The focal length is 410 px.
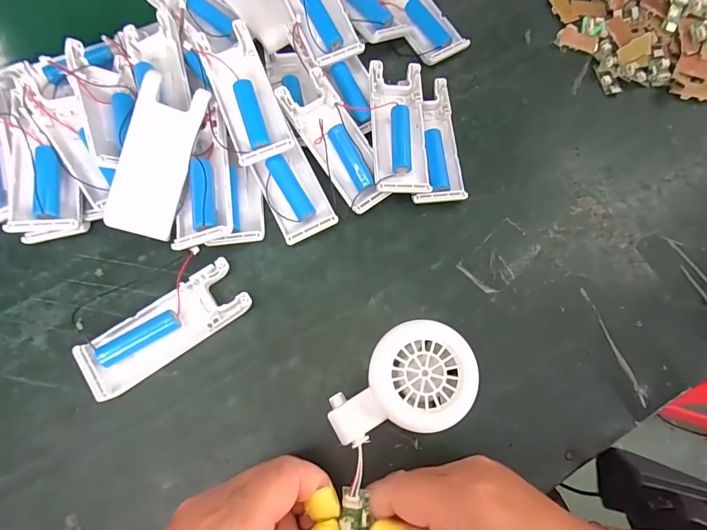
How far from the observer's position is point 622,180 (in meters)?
0.303

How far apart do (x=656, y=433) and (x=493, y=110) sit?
966mm

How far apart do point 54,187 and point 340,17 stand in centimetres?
23.5

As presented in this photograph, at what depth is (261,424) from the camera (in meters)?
0.258

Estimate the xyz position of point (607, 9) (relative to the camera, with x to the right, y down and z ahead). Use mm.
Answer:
(224, -225, 346)

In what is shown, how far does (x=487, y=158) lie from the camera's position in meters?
0.311

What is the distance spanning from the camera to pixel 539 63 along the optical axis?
337 mm

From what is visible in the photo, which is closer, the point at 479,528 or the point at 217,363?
the point at 479,528

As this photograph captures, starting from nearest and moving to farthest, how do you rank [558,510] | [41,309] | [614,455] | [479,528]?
1. [479,528]
2. [558,510]
3. [614,455]
4. [41,309]

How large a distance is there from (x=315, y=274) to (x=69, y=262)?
0.169 meters

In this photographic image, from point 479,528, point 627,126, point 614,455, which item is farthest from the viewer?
point 627,126

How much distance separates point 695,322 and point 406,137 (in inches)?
9.42

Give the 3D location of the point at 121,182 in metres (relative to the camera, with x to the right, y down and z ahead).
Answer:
(-0.146, -0.052, 0.265)

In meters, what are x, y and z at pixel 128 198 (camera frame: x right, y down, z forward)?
(-0.143, -0.043, 0.267)

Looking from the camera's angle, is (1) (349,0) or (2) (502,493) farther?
(1) (349,0)

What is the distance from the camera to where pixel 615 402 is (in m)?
0.253

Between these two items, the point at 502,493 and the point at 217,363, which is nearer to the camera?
the point at 502,493

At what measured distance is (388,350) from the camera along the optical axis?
220 mm

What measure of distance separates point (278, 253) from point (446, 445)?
0.553 feet

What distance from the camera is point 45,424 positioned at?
26.2 centimetres

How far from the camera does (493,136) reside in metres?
0.318

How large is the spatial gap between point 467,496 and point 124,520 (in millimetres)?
199

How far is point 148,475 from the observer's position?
252 millimetres
